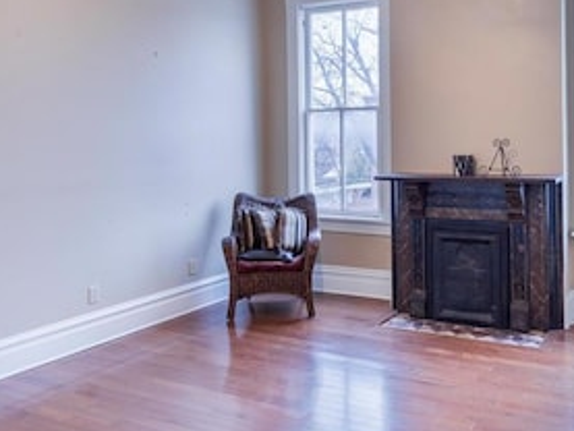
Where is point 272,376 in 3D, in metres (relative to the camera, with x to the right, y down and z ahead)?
(-0.05, 0.85, 3.59)

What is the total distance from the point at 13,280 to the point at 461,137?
2.95 meters

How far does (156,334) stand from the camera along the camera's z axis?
14.8 feet

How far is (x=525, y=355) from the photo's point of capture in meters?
3.61

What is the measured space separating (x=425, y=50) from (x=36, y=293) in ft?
9.78

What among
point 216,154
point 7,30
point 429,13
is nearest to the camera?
point 7,30

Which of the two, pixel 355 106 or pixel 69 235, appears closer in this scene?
pixel 69 235

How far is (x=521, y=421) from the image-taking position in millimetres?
2810

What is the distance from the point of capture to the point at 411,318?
175 inches

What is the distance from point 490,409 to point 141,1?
136 inches

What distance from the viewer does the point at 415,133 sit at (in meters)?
4.57

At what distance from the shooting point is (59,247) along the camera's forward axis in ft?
13.5

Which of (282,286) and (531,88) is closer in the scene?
(531,88)

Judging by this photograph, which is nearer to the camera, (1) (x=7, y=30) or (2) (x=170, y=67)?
(1) (x=7, y=30)

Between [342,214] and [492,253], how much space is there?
1505 millimetres

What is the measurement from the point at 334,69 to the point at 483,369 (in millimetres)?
2829

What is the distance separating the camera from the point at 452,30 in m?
4.27

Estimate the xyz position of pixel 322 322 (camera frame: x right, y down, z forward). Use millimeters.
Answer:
(278, 731, 4532)

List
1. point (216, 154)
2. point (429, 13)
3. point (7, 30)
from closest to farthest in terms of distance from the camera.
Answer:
point (7, 30)
point (429, 13)
point (216, 154)

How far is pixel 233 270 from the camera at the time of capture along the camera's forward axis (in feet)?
15.2

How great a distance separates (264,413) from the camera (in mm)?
3133

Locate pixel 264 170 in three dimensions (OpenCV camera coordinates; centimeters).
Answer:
(-17, -42, 569)

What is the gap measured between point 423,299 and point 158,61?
8.41 ft
